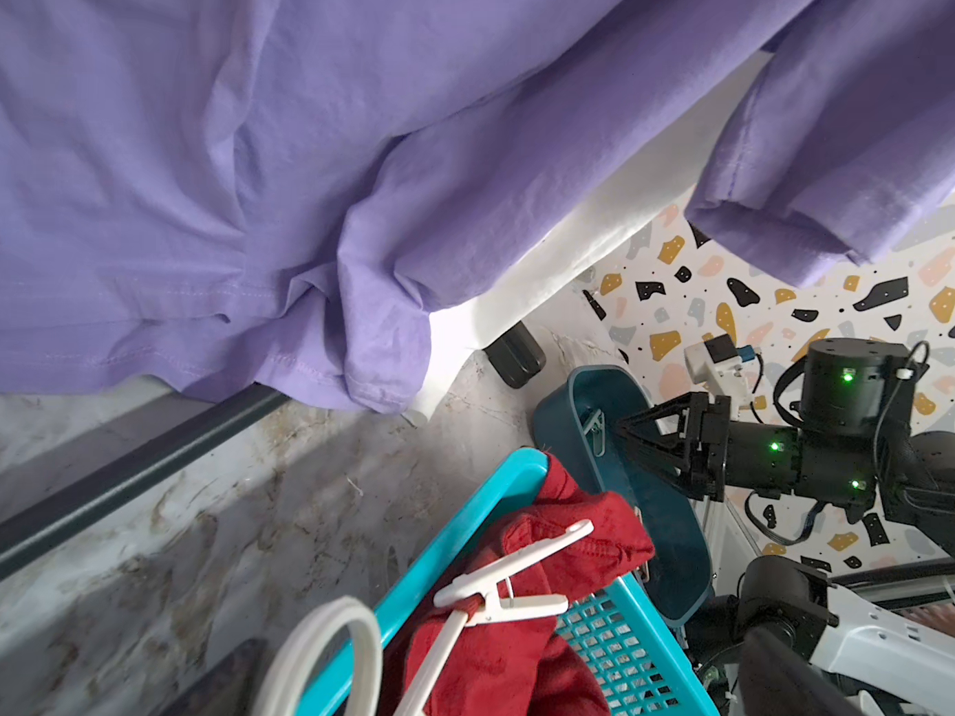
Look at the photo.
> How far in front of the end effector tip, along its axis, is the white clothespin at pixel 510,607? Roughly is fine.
About 11 centimeters, forward only.
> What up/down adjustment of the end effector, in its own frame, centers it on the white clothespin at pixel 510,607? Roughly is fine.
Move 12 centimeters down.
